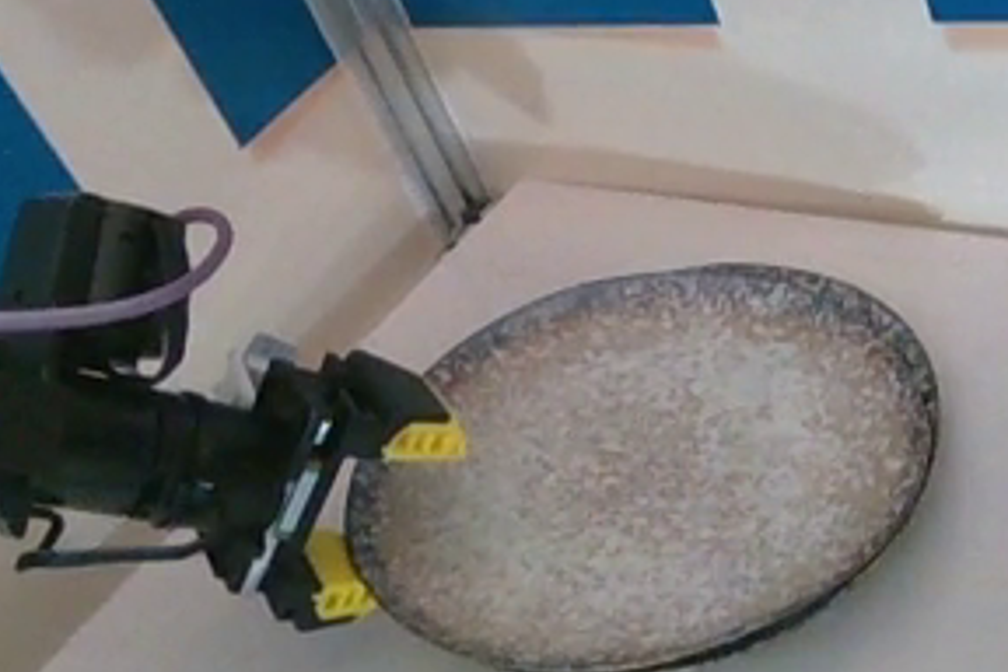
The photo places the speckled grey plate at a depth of 658 mm.
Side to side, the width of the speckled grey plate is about 288 mm.
